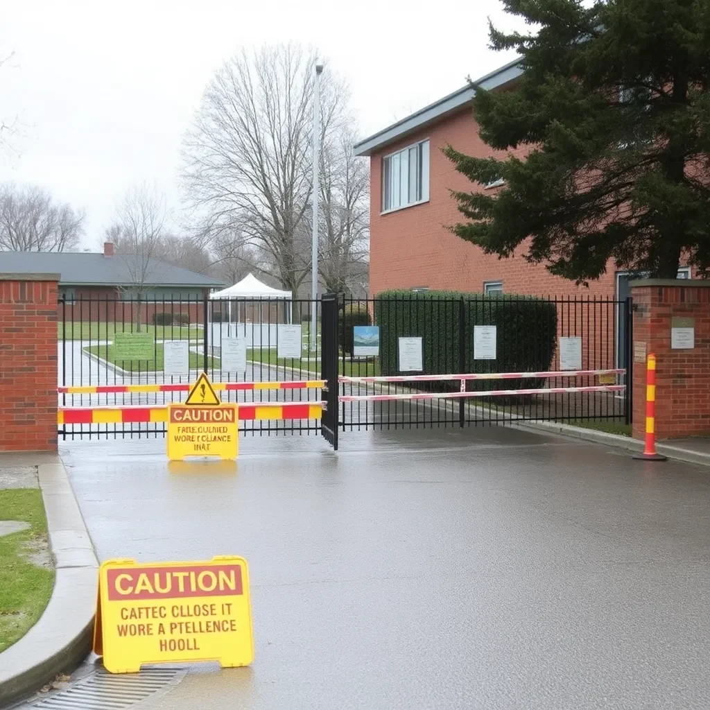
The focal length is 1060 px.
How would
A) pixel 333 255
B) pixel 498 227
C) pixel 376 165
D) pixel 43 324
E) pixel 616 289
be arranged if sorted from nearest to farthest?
pixel 43 324 → pixel 498 227 → pixel 616 289 → pixel 376 165 → pixel 333 255

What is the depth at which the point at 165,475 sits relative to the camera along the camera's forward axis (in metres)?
11.8

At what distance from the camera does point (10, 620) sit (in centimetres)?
575

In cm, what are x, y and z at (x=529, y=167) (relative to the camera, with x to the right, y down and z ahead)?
(236, -254, 1430)

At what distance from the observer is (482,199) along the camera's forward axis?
15812 millimetres

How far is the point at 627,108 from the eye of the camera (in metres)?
15.1

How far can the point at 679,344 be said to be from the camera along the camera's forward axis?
47.3 ft

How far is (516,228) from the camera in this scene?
15.3 m

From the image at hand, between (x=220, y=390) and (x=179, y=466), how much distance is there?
83.4 inches

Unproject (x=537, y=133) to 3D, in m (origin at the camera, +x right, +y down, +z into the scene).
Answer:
(2.63, -3.20, 15.24)

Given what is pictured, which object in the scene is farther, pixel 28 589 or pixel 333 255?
pixel 333 255

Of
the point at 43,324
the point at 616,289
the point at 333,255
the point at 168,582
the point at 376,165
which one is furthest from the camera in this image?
the point at 333,255

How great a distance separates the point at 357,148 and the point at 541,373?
1895cm

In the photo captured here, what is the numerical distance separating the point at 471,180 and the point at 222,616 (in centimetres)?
1175

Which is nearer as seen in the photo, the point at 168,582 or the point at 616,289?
the point at 168,582

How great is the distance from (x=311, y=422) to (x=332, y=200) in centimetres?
3495

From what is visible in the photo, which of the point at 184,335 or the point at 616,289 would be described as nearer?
the point at 616,289

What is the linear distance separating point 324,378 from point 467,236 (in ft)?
10.7

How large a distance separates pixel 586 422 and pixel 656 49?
5717 millimetres

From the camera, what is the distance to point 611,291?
68.7 ft

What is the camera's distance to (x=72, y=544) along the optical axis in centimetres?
752

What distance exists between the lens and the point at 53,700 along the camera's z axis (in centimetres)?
505

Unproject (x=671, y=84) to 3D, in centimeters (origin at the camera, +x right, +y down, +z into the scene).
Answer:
(465, -397, 1550)
